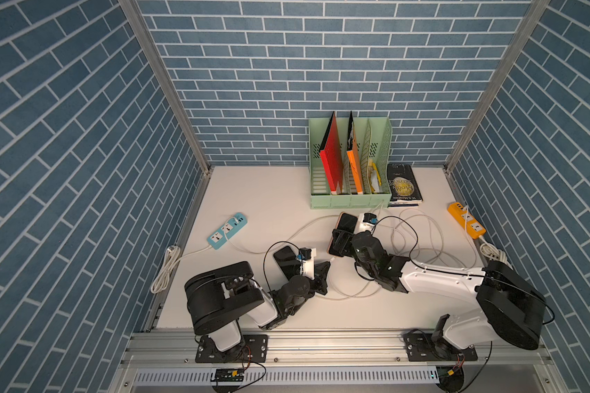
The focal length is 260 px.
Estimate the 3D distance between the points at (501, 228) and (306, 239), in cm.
71.7
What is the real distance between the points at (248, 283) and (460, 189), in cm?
107.5
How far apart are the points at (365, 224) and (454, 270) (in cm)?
29.0
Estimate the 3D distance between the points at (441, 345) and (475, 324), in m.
0.16
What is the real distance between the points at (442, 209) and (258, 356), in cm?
87.2
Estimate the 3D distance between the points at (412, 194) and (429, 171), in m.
0.22
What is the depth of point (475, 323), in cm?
53.7
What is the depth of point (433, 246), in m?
0.97
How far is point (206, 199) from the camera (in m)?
1.12
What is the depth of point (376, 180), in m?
1.12
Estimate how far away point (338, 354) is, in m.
0.74
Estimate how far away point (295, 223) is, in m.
1.02
